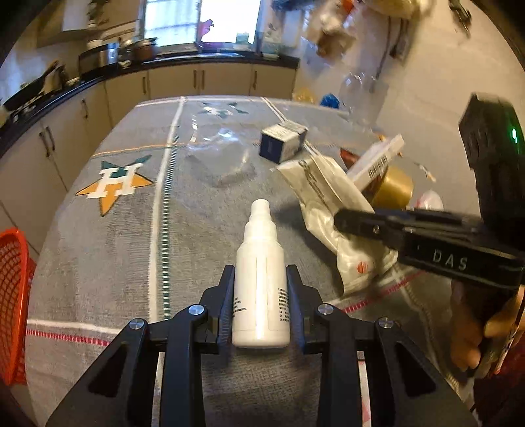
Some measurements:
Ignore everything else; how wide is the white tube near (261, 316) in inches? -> 1.1 in
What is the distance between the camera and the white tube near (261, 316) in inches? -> 3.4 in
